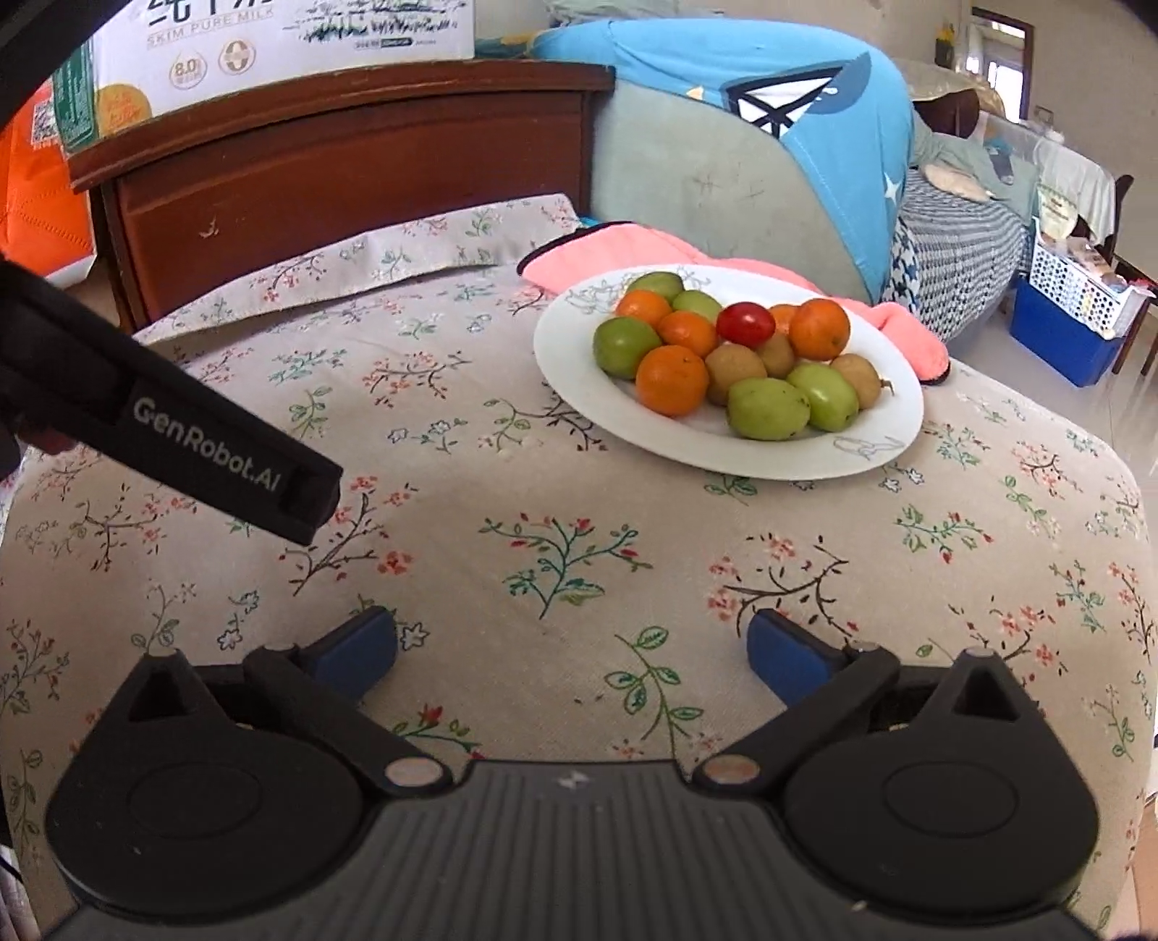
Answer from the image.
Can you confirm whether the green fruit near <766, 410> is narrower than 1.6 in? Yes
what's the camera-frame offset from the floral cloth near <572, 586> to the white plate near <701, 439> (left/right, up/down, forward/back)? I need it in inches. 2.0 in right, 2.0 in up, 1.7 in forward
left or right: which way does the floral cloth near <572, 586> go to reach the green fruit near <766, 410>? Right
